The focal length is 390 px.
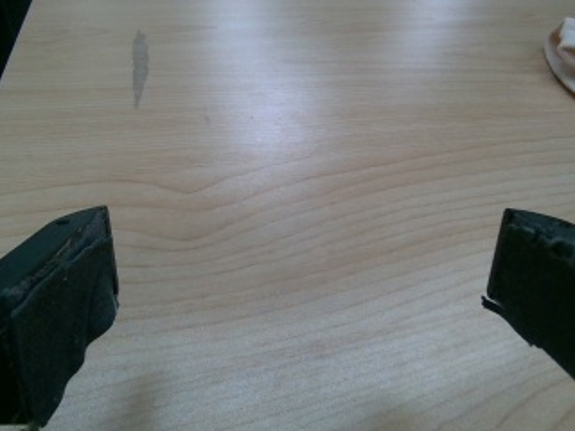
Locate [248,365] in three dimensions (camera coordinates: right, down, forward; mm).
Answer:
(-12, 45, 117)

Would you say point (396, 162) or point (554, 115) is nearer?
point (396, 162)

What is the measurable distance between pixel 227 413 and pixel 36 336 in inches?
2.48

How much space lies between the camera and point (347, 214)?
0.534 feet

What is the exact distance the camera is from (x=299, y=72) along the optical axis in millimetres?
236

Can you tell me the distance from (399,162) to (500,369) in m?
0.098

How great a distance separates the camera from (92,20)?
253mm

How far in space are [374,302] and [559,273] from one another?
6.9 cm

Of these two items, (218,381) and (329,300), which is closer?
(218,381)

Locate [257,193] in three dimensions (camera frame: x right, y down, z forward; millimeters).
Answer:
(-13, -9, 165)

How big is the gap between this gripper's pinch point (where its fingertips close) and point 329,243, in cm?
4.0

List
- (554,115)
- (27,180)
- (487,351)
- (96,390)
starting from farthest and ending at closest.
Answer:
(554,115), (27,180), (487,351), (96,390)

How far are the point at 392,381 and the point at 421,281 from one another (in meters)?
0.041

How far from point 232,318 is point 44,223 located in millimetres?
81

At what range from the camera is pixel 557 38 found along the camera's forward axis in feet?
0.920

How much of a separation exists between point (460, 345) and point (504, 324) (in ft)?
0.065

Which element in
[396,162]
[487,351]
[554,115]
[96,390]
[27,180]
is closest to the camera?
[96,390]

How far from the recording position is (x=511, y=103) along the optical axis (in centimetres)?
24.0

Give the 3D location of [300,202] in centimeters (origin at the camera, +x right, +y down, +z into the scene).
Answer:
(0.5, -0.6, 16.5)

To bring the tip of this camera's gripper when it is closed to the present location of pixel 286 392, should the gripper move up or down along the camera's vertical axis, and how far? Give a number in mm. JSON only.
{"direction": "down", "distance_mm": 44}

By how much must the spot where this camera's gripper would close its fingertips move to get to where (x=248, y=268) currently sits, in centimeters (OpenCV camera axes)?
(-1.6, 1.1, 2.5)

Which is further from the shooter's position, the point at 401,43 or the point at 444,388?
the point at 401,43

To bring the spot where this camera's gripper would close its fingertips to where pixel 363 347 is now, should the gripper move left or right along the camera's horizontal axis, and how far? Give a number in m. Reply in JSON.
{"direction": "right", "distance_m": 0.022}

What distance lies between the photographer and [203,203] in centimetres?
15.7

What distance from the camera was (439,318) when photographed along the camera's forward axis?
13.6 cm

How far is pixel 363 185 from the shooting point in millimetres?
175

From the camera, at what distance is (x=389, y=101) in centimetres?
22.5
